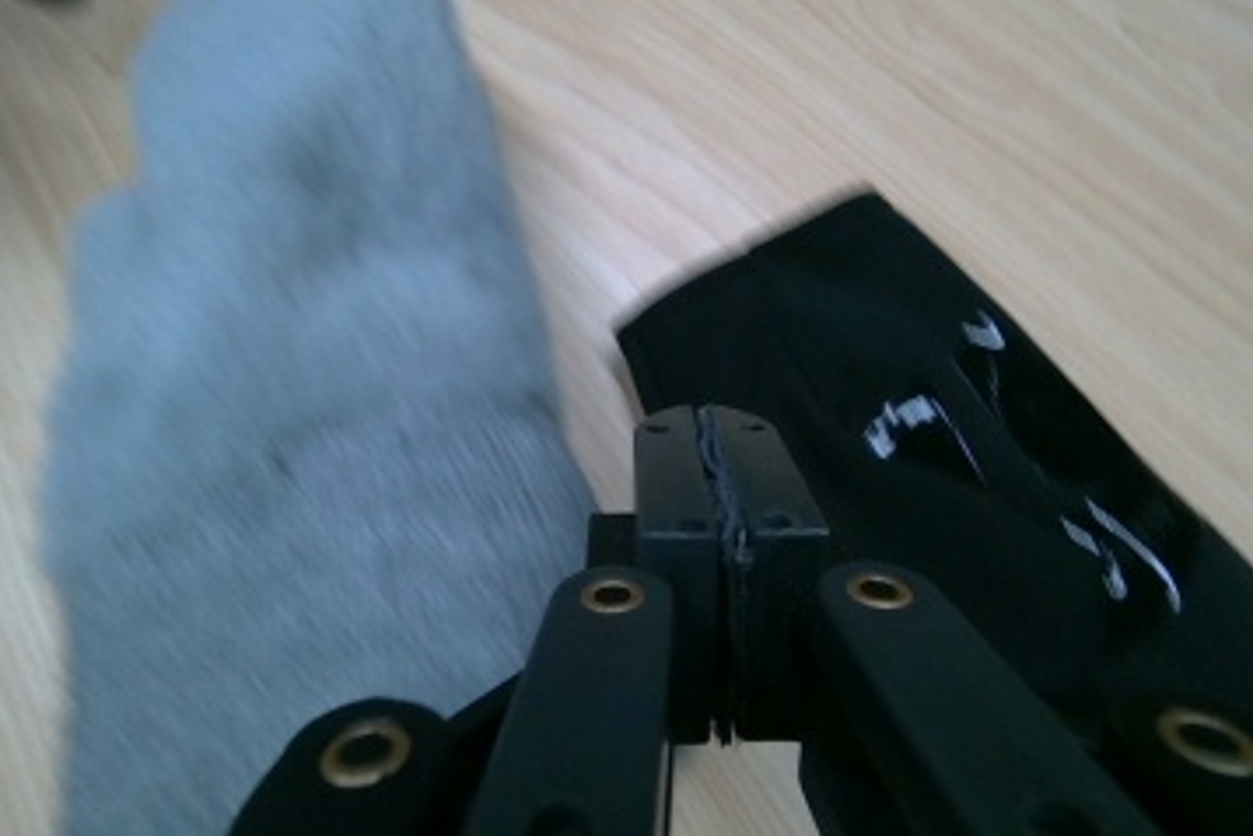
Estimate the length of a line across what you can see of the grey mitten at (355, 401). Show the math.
Real size: about 12.5 cm
Endpoints: (50, 426), (552, 386)
Apparent size = sqrt((552 - 50)^2 + (426 - 386)^2) = 504 px
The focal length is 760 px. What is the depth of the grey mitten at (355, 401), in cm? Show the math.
Depth = focal length * real size / apparent size = 760 * 12.5 / 504 = 18.8 cm
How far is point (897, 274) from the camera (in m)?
0.19
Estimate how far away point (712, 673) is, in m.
0.08
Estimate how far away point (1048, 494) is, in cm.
16.5
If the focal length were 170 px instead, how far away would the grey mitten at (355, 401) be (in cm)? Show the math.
Depth = focal length * real size / apparent size = 170 * 12.5 / 504 = 4.2 cm
